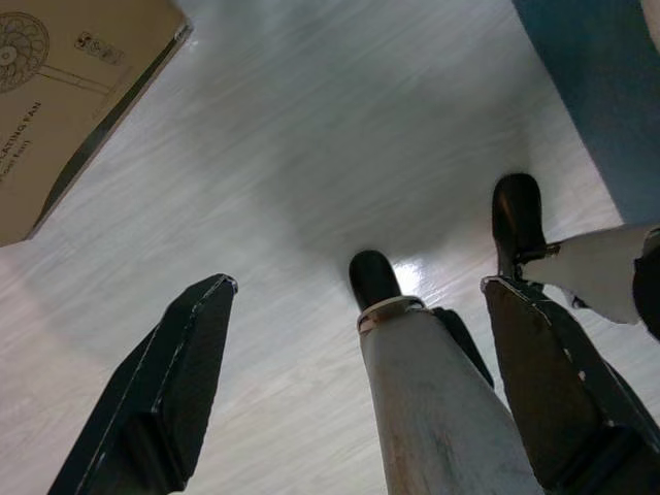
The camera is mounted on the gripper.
Point to a pale floor. It may not be in the frame, in which case answer N/A. Answer: (309, 134)
Point to the cardboard box, then give the depth in cm. It may not be in the frame, in which case answer N/A. Answer: (61, 93), 40.6cm
how far between the point at (77, 308) and the point at (318, 477)
Reply in plain English. Answer: In the real scene, the point at (77, 308) and the point at (318, 477) are separated by 46.1cm, point to point.
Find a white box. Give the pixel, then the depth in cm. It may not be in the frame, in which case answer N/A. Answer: N/A
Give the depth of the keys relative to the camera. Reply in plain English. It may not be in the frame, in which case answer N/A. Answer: N/A
